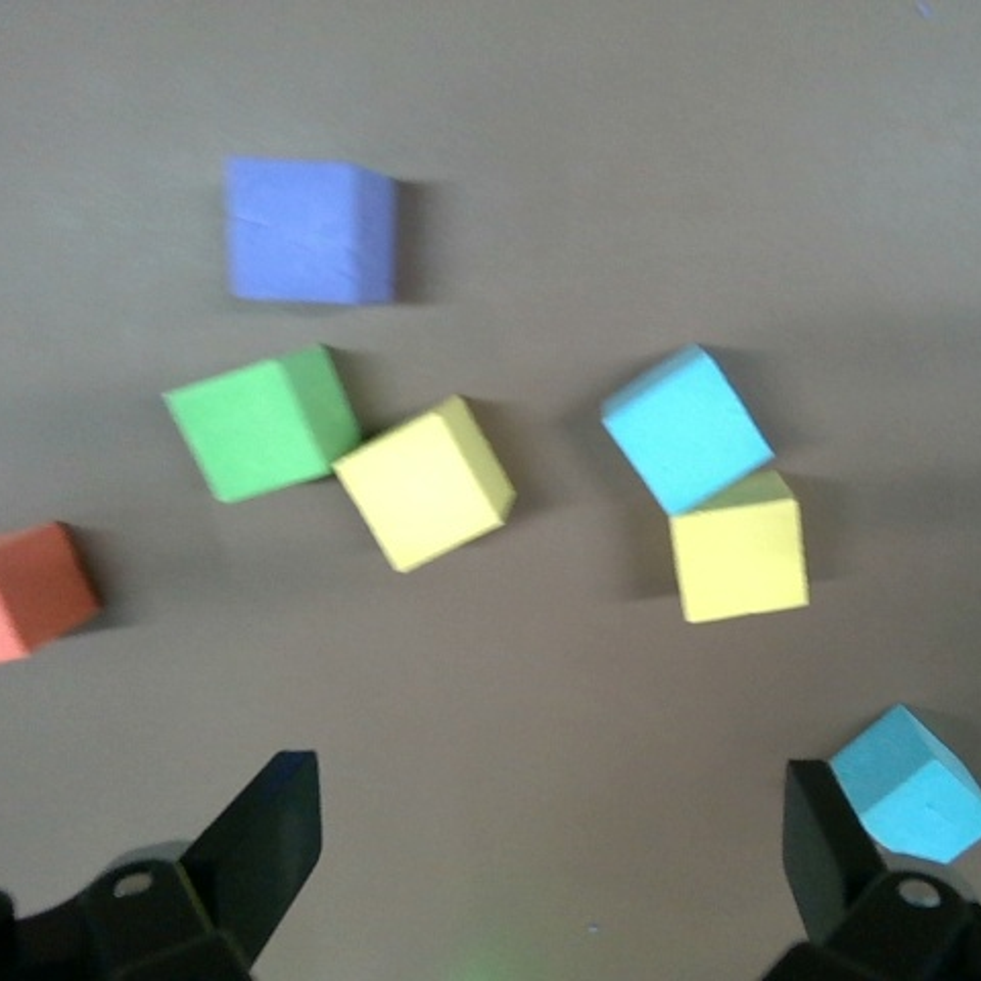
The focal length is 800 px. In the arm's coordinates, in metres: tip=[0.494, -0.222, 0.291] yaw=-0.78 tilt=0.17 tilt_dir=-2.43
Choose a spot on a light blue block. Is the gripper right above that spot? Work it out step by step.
Light blue block: at (681, 424)
Where the gripper would land: (590, 476)
Error right in the picture ≈ 0.045 m
Error up in the picture ≈ 0.039 m
Picture right, in the arm's axes = (cos(yaw), sin(yaw)) = (cos(-0.78), sin(-0.78)) = (0.711, -0.703)
Picture up, in the arm's axes = (-sin(yaw), cos(yaw)) = (0.703, 0.711)
Move = error right × picture right + error up × picture up = 0.045 × (0.711, -0.703) + 0.039 × (0.703, 0.711) = (0.059, -0.004) m
Target = tip + move = (0.494, -0.222) + (0.059, -0.004) = (0.553, -0.226) m
Length of the move = √(0.059² + (-0.004)²) = 0.059 m
Lined up (within 0.02 m)? 0.059 ≥ 0.02, so no
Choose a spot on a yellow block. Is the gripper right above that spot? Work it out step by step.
Yellow block: at (430, 489)
Where the gripper would land: (590, 476)
Error right in the picture ≈ -0.078 m
Error up in the picture ≈ 0.008 m
Picture right, in the arm's axes = (cos(yaw), sin(yaw)) = (cos(-0.78), sin(-0.78)) = (0.711, -0.703)
Picture up, in the arm's axes = (-sin(yaw), cos(yaw)) = (0.703, 0.711)
Move = error right × picture right + error up × picture up = -0.078 × (0.711, -0.703) + 0.008 × (0.703, 0.711) = (-0.050, 0.061) m
Target = tip + move = (0.494, -0.222) + (-0.050, 0.061) = (0.444, -0.161) m
Length of the move = √((-0.050)² + 0.061²) = 0.079 m
Lined up (within 0.02 m)? 0.079 ≥ 0.02, so no
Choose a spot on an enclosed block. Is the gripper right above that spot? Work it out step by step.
Enclosed block: at (266, 428)
Where the gripper would land: (590, 476)
Error right in the picture ≈ -0.156 m
Error up in the picture ≈ 0.040 m
Picture right, in the arm's axes = (cos(yaw), sin(yaw)) = (cos(-0.78), sin(-0.78)) = (0.711, -0.703)
Picture up, in the arm's axes = (-sin(yaw), cos(yaw)) = (0.703, 0.711)
Move = error right × picture right + error up × picture up = -0.156 × (0.711, -0.703) + 0.040 × (0.703, 0.711) = (-0.083, 0.138) m
Target = tip + move = (0.494, -0.222) + (-0.083, 0.138) = (0.411, -0.084) m
Length of the move = √((-0.083)² + 0.138²) = 0.161 m
Lined up (within 0.02 m)? 0.161 ≥ 0.02, so no
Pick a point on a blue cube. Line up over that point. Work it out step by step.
Blue cube: at (313, 223)
Where the gripper would land: (590, 476)
Error right in the picture ≈ -0.122 m
Error up in the picture ≈ 0.134 m
Picture right, in the arm's axes = (cos(yaw), sin(yaw)) = (cos(-0.78), sin(-0.78)) = (0.711, -0.703)
Picture up, in the arm's axes = (-sin(yaw), cos(yaw)) = (0.703, 0.711)
Move = error right × picture right + error up × picture up = -0.122 × (0.711, -0.703) + 0.134 × (0.703, 0.711) = (0.007, 0.181) m
Target = tip + move = (0.494, -0.222) + (0.007, 0.181) = (0.501, -0.041) m
Length of the move = √(0.007² + 0.181²) = 0.181 m
Lined up to begin with (within 0.02 m)? 0.181 ≥ 0.02, so no
